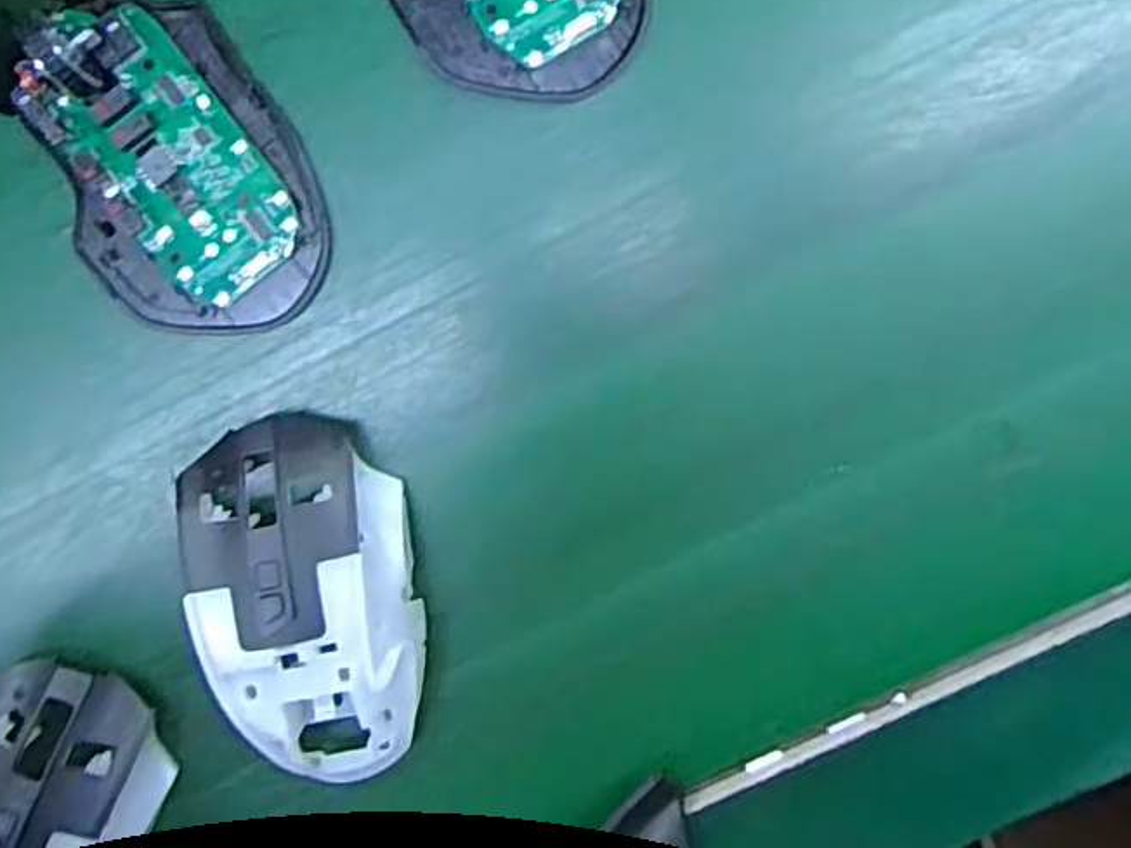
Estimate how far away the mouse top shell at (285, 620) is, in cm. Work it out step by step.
Edges: (273, 413), (334, 783)
Real size ≈ 11.5 cm
Size in pixels = √((334 − 273)² + (783 − 413)²) = 375 px
Focal length ≈ 990 px
Distance from the camera = focal length × real size / size in pixels = 990 × 11.5 / 375 = 30.4 cm
